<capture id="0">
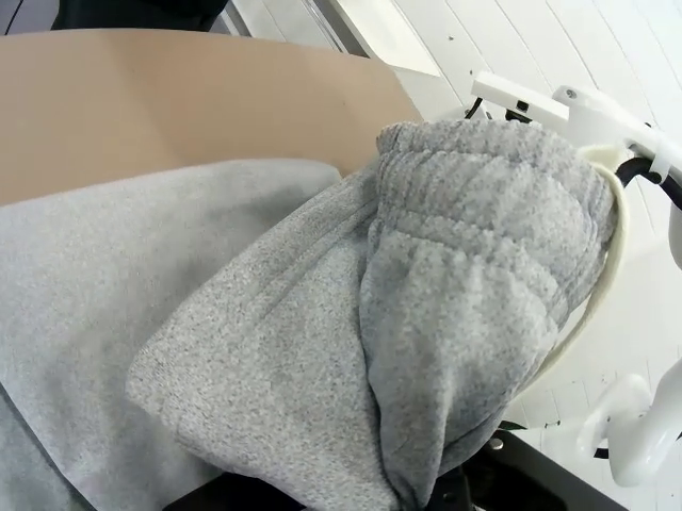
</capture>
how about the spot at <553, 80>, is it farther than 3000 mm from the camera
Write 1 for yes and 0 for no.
0
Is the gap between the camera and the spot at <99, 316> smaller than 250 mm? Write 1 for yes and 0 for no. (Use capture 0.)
1
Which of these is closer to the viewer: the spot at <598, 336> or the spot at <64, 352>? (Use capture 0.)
The spot at <64, 352>
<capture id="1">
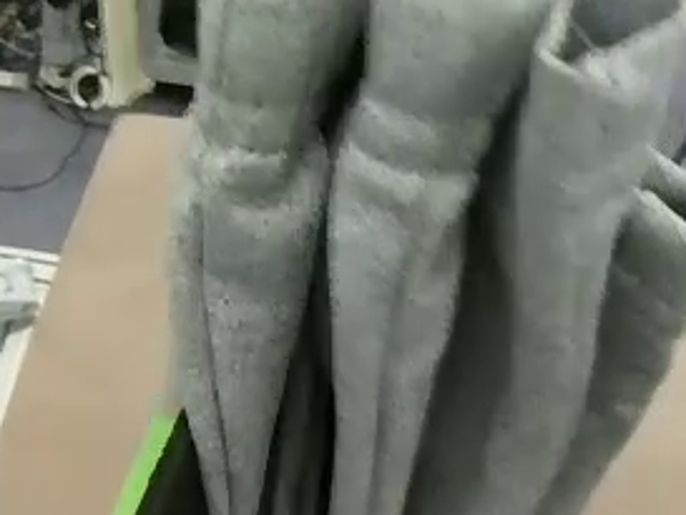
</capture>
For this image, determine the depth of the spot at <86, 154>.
Approx. 2318 mm
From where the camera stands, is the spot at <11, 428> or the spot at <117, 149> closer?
The spot at <11, 428>
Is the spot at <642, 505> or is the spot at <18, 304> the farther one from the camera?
The spot at <18, 304>
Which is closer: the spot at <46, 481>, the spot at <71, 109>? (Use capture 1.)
The spot at <46, 481>
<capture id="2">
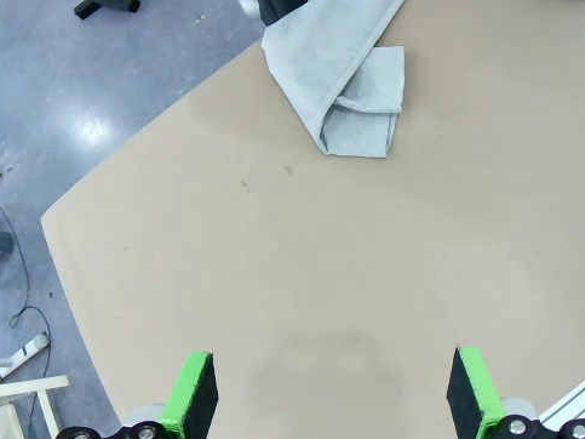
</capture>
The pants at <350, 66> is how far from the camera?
Approx. 513 mm
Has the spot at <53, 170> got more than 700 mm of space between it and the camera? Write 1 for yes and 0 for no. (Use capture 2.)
1
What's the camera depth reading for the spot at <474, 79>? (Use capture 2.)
Approx. 482 mm
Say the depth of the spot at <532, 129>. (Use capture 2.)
Approx. 453 mm
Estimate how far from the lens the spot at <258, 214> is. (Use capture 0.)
Approx. 279 mm
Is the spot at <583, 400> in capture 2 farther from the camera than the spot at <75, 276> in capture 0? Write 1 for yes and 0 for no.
1
